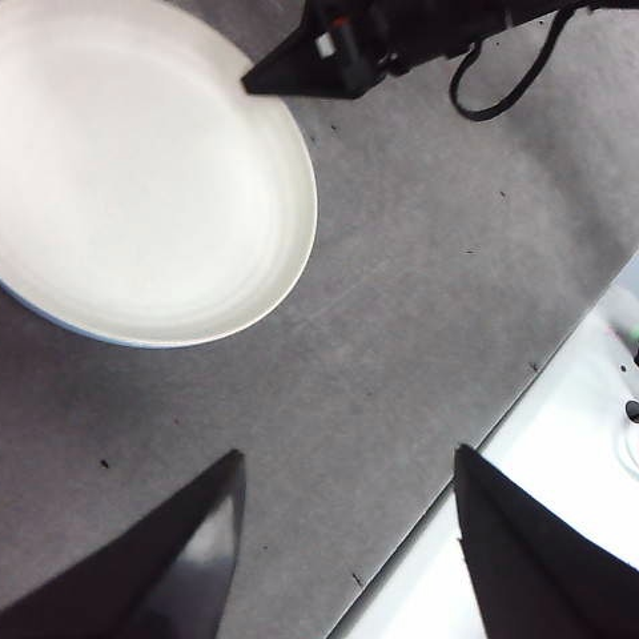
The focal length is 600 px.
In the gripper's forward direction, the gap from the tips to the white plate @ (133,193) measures 24.9 cm.
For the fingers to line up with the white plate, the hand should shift 12.7 cm to the left.
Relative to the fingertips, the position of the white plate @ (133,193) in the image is higher.
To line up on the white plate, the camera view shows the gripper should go up.
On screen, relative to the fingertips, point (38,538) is lower.
